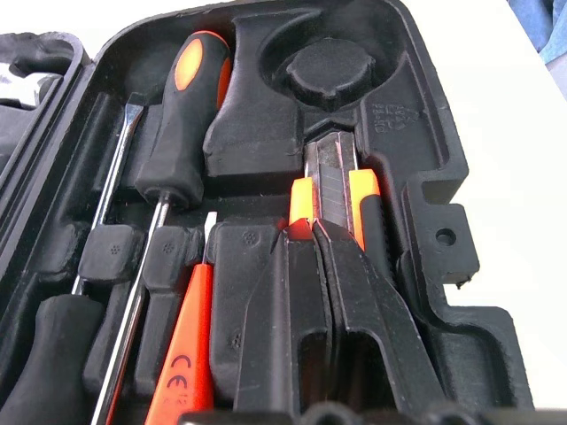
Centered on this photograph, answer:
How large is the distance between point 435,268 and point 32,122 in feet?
0.53

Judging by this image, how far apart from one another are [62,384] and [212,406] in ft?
0.14

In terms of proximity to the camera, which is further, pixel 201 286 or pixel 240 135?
pixel 240 135

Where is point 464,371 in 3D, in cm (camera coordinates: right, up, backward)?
(4.0, -3.5, -7.7)

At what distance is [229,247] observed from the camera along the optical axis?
10.4 centimetres

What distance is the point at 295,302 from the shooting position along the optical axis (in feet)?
0.20

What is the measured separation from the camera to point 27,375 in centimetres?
9.5

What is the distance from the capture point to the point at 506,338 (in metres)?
0.08

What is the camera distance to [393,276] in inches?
3.81

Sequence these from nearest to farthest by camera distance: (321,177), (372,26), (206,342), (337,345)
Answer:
(337,345), (206,342), (321,177), (372,26)

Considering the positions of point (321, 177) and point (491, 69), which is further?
point (491, 69)

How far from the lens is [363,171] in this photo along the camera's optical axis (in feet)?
0.38

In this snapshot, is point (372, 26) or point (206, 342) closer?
point (206, 342)

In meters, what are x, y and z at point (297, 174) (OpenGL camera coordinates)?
(0.005, 0.014, -0.126)

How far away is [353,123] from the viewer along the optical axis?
0.423 feet

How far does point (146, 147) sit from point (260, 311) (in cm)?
10.6

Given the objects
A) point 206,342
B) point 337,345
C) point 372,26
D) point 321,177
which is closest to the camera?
point 337,345

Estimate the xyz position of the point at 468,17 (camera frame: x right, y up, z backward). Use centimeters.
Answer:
(9.6, 10.3, -18.0)

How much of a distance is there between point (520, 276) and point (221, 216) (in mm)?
104

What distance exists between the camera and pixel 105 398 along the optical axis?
9.6cm

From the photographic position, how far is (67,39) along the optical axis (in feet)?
0.58

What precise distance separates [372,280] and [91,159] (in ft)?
0.41
